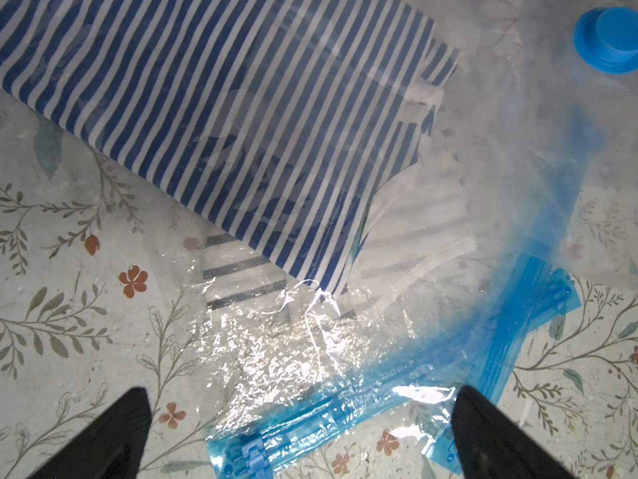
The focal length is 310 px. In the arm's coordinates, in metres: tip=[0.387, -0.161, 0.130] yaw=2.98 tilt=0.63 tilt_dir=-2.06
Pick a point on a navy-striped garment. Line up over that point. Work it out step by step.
Navy-striped garment: at (230, 65)
Going straight down, the gripper lands at: (260, 330)
Gap right in the image ≈ -0.023 m
Gap up in the image ≈ 0.164 m
Image right, in the arm's axes = (cos(yaw), sin(yaw)) = (cos(2.98), sin(2.98)) = (-0.987, 0.161)
Image up, in the arm's axes = (-sin(yaw), cos(yaw)) = (-0.161, -0.987)
Move = gap right * image right + gap up * image up = -0.023 * (-0.987, 0.161) + 0.164 * (-0.161, -0.987) = (-0.004, -0.166) m
Target = tip + move = (0.387, -0.161) + (-0.004, -0.166) = (0.383, -0.327) m
Distance to move = sqrt((-0.004)^2 + (-0.166)^2) = 0.166 m
Lined up before moving (within 0.02 m)? 0.166 >= 0.02, so no
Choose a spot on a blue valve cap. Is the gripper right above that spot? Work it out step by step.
Blue valve cap: at (611, 34)
Going straight down, the gripper lands at: (260, 330)
Gap right in the image ≈ 0.295 m
Gap up in the image ≈ 0.221 m
Image right, in the arm's axes = (cos(yaw), sin(yaw)) = (cos(2.98), sin(2.98)) = (-0.987, 0.161)
Image up, in the arm's axes = (-sin(yaw), cos(yaw)) = (-0.161, -0.987)
Move = gap right * image right + gap up * image up = 0.295 * (-0.987, 0.161) + 0.221 * (-0.161, -0.987) = (-0.327, -0.171) m
Target = tip + move = (0.387, -0.161) + (-0.327, -0.171) = (0.060, -0.332) m
Distance to move = sqrt((-0.327)^2 + (-0.171)^2) = 0.369 m
Lined up (within 0.02 m)? 0.369 >= 0.02, so no
